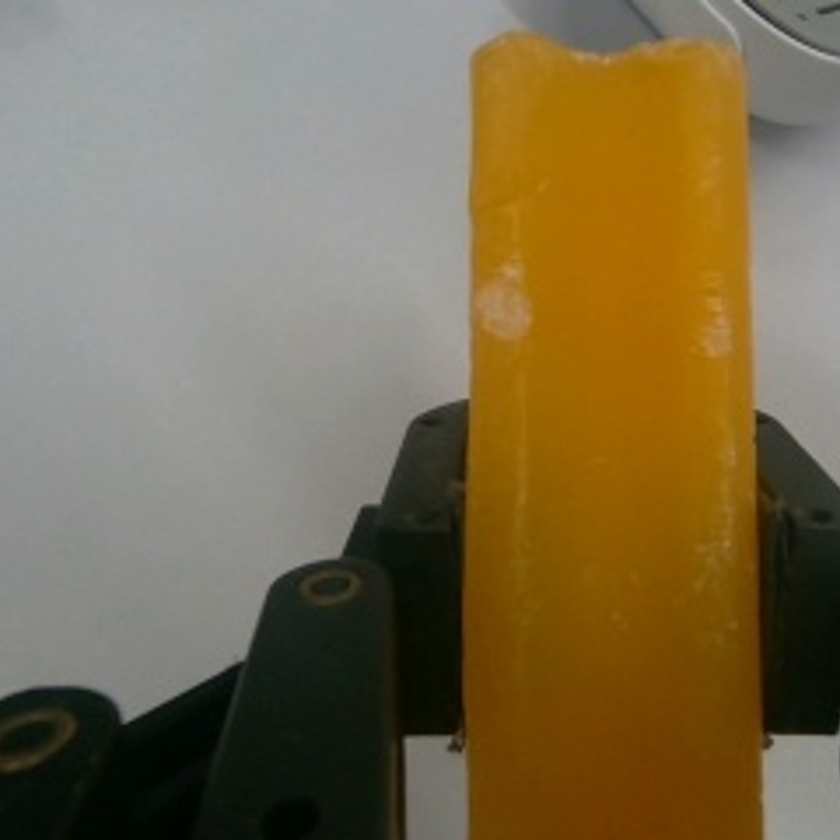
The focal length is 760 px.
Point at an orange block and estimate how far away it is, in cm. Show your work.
Location: (610, 533)
Edges: (470, 437), (750, 437)
Apparent span = 750 − 470 = 280 px
True span ≈ 2.9 cm
Distance = focal length × true span ÷ apparent span = 760 × 2.9 ÷ 280 = 7.9 cm
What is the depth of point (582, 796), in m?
0.075
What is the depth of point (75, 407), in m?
0.208
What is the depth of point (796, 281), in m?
0.229
